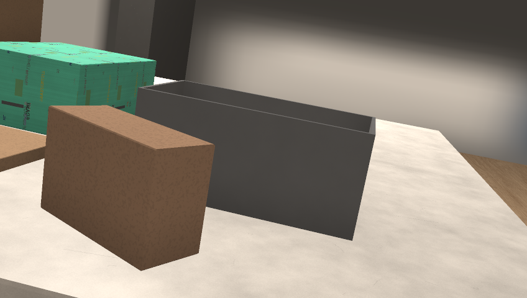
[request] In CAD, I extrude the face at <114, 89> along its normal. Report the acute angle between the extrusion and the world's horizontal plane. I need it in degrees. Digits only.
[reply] 0
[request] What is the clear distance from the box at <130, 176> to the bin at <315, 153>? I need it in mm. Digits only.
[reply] 41
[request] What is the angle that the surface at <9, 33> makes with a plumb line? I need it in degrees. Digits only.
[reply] 0
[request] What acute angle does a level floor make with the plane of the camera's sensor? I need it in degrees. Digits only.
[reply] 77
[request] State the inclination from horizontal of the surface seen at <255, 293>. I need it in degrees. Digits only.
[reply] 0
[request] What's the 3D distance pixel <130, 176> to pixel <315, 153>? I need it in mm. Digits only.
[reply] 167
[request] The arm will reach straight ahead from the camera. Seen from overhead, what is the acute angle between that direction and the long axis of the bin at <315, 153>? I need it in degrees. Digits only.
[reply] 80
